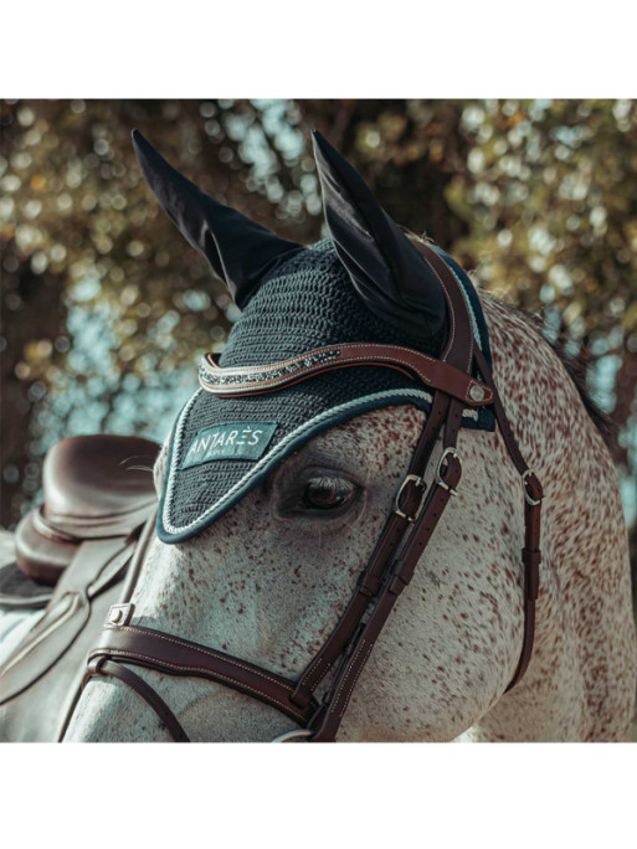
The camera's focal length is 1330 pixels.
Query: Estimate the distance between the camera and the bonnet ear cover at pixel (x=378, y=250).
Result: 112.2cm.
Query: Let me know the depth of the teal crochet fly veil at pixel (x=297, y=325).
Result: 116.5cm.
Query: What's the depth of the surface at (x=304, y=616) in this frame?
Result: 109.9cm.
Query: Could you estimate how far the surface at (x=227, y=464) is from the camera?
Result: 110.0cm.
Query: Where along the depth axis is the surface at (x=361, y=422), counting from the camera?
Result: 113.6cm.
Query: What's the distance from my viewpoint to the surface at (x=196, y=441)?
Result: 114.4cm.
